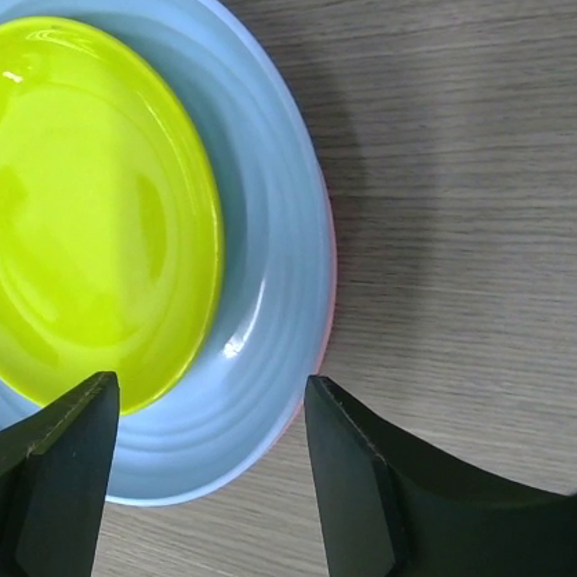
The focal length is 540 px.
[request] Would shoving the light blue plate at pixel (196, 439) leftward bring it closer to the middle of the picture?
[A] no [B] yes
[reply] [A] no
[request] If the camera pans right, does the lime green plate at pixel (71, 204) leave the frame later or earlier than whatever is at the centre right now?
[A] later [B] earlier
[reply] [B] earlier
